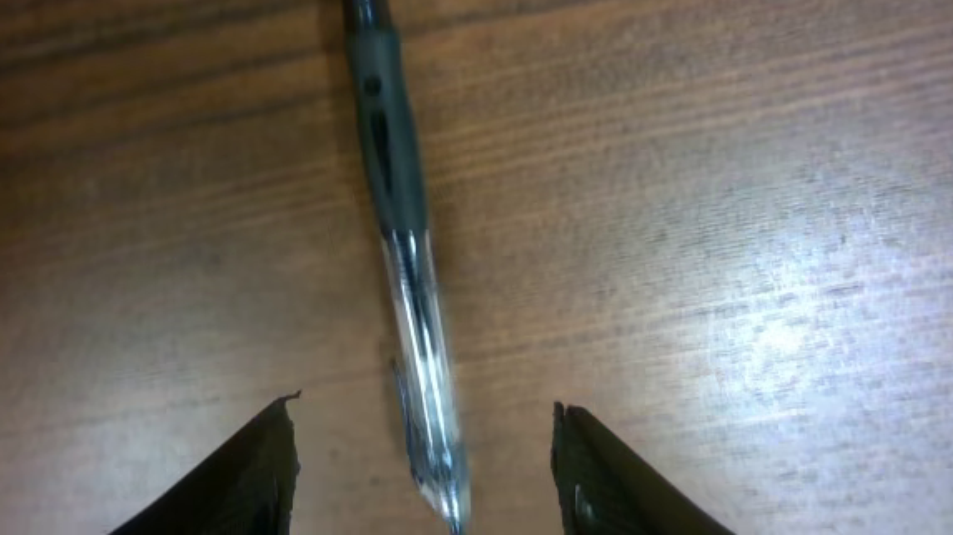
to get to the pen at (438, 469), which way does the gripper go and how far on each axis Right by 0.003 m, down by 0.039 m, forward by 0.027 m.
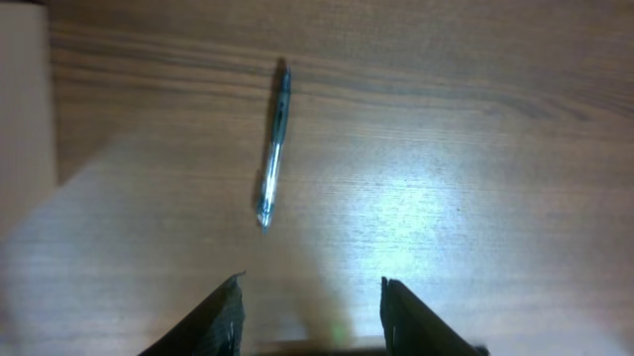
to get to the pen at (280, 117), which way does the gripper go and how far on each axis Left by 0.026 m, up by 0.012 m, forward by 0.168 m.
